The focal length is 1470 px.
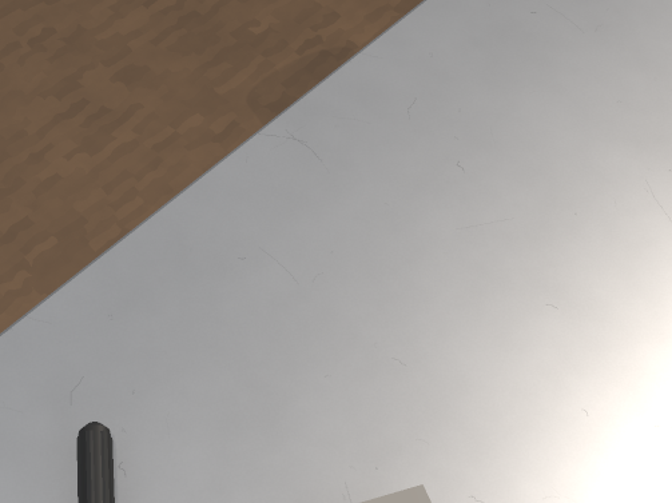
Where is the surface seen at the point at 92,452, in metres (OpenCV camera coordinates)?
(-0.081, 0.067, 0.488)

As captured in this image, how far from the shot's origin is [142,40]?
4.988 ft

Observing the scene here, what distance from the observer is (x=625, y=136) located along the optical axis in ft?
2.041

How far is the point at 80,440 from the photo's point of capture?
49.3cm

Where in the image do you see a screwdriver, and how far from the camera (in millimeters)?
(95, 492), 479 millimeters

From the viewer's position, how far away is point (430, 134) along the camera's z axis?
0.609 m

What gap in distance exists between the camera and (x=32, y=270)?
4.366ft

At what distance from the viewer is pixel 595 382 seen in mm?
546

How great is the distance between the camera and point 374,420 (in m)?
0.523

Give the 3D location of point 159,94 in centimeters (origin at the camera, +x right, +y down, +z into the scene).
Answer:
(-17.8, -15.9, 147.9)

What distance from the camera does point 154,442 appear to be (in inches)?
19.93
